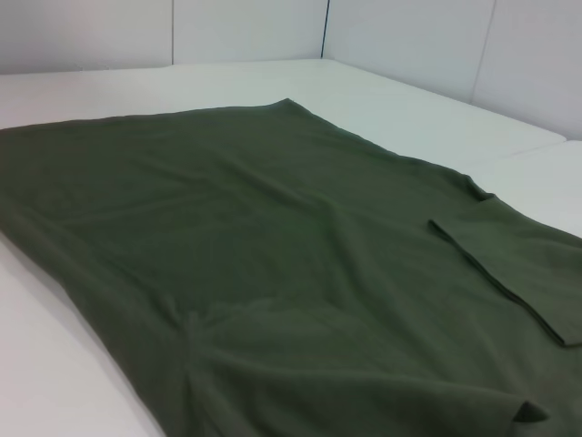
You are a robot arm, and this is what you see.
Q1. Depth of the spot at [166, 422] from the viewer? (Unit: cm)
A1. 29.0cm.

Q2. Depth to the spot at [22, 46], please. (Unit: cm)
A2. 86.4cm.

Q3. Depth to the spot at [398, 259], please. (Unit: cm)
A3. 46.8cm.

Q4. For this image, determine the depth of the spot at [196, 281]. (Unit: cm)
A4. 40.9cm.

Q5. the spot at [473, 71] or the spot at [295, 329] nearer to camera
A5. The spot at [295, 329].

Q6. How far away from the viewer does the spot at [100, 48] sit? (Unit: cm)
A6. 93.7cm.

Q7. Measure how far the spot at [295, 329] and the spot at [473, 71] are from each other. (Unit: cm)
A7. 80.4cm.

